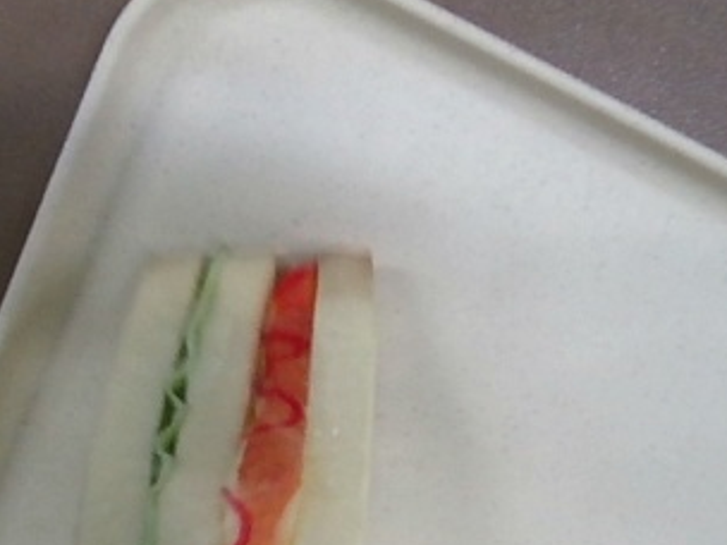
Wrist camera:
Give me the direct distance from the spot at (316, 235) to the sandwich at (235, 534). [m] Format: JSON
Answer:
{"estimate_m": 0.078}
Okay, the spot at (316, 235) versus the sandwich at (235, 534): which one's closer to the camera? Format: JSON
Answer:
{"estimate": "sandwich at (235, 534)"}
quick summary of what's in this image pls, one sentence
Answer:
A sandwich with green and red fillings sits on a pale speckled tray with a raised rim, on a dark brownish surface.
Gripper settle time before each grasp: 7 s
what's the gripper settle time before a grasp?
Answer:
The gripper settle time is 7 s.
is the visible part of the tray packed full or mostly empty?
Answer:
The visible part of the tray is mostly empty.
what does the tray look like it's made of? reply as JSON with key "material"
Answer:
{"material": "plastic"}
